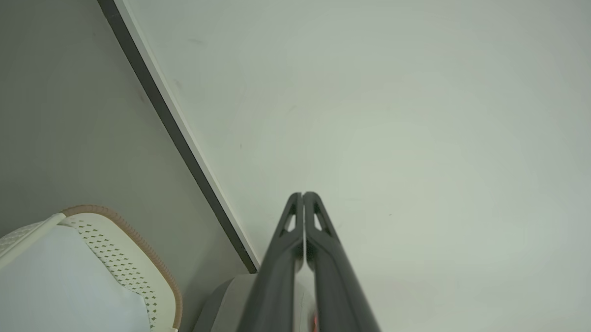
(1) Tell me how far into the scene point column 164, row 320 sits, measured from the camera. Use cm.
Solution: about 43.2 cm
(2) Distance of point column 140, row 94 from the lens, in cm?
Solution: about 64.4 cm
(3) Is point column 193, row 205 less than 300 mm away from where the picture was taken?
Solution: no
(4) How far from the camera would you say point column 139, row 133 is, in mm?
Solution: about 616 mm
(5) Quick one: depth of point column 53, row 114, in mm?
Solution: about 433 mm
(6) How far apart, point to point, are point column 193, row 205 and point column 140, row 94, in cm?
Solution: about 35.2 cm
